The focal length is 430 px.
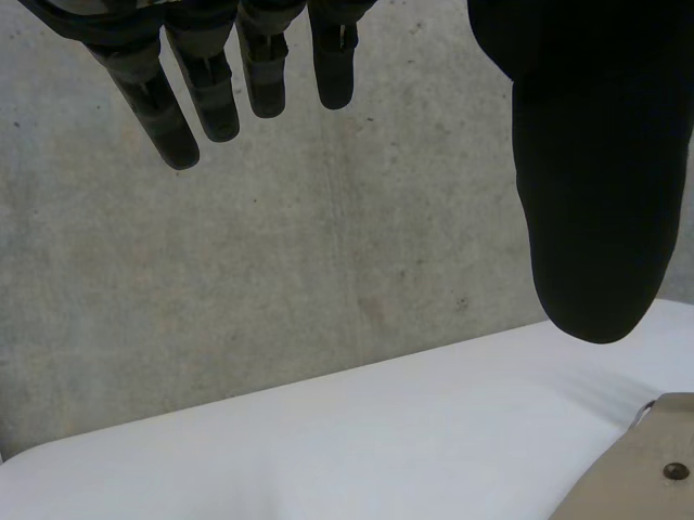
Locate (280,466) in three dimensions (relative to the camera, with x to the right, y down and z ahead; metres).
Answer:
(-0.082, 0.247, 0.514)

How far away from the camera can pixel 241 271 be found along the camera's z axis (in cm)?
69.6

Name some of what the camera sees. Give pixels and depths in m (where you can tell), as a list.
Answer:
- grey concrete wall (326, 249): 0.729 m
- shorts (629, 489)

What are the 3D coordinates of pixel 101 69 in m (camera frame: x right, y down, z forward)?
(-0.361, -0.284, 0.617)

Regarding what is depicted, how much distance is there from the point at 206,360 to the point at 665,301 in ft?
3.035

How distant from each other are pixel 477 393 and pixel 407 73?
0.537m

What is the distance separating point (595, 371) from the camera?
616 millimetres

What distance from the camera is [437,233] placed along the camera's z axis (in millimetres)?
778

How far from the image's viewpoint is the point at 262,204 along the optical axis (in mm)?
693

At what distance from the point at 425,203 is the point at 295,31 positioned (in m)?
0.356

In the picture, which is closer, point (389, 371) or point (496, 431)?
point (496, 431)

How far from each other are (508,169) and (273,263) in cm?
47.1

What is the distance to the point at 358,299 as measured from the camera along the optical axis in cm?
75.4

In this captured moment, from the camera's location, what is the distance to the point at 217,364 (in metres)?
0.704

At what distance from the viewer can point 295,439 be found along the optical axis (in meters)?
0.568

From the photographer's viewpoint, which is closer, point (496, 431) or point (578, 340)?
point (496, 431)

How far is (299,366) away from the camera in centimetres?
74.0
